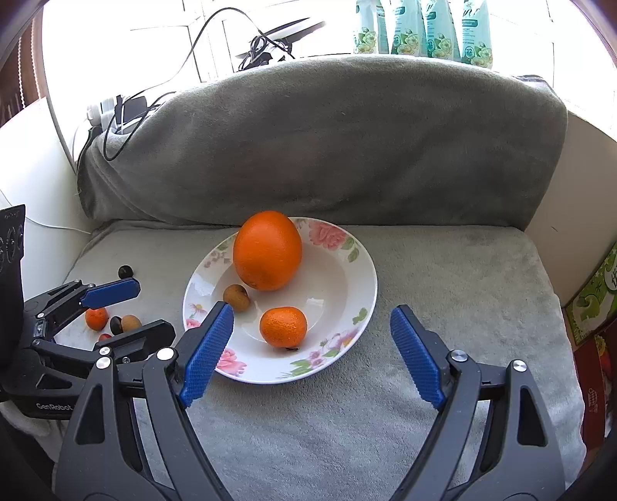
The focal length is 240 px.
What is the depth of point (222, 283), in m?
0.234
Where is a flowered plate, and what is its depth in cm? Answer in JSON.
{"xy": [332, 288], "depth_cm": 21.7}
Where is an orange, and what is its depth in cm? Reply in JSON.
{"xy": [268, 244], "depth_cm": 20.0}
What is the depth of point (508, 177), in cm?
19.0
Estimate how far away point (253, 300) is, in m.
0.226
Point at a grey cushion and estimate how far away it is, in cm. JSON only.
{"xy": [343, 432], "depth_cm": 13.0}
